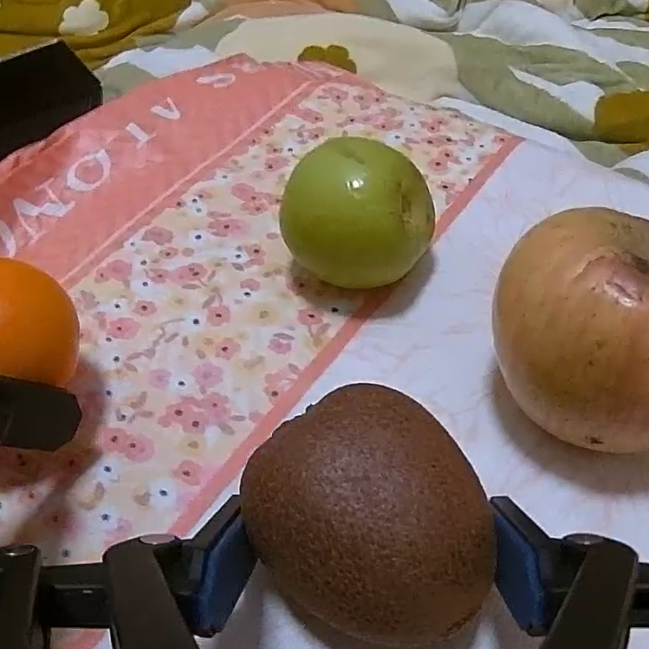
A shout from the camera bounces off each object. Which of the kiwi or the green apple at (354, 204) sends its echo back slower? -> the green apple
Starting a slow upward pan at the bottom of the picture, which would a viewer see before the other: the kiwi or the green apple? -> the kiwi
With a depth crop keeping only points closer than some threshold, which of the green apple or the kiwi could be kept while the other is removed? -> the kiwi
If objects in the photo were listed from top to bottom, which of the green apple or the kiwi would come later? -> the kiwi
